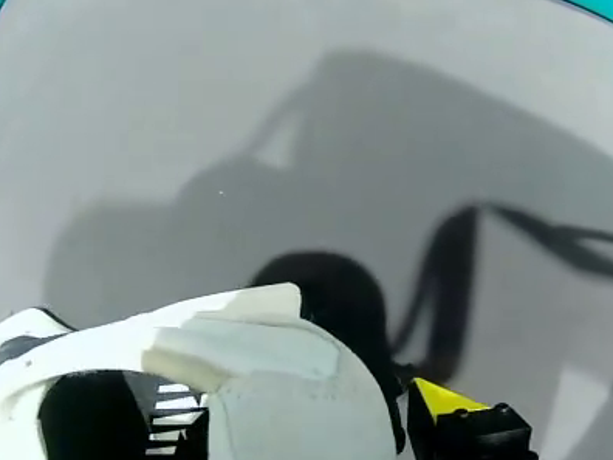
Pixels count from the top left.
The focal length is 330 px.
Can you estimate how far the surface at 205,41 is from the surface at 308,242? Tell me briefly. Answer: Around 0.143m, point to point.
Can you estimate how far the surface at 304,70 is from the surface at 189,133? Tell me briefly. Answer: Around 0.072m, point to point.
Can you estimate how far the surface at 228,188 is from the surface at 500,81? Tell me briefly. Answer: Around 0.188m, point to point.
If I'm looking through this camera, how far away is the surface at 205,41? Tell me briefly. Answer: The camera is 0.175m from the surface at 205,41.
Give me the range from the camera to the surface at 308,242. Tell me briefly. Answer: The depth is 0.157m.
